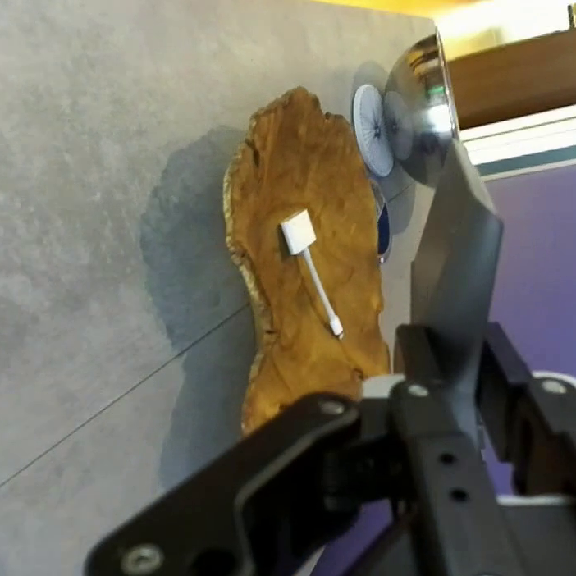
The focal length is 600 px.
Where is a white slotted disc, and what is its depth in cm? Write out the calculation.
Pixel: (367, 105)
Edge pixels: (362, 85), (380, 176)
Span in the image = sqrt((380 - 362)^2 + (176 - 85)^2) = 93 px
Actual span: about 9.9 cm
Depth = focal length * actual span / span in the image = 600 * 9.9 / 93 = 63.9 cm
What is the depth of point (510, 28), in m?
4.436
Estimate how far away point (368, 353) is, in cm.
51.9
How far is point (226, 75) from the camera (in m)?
0.434
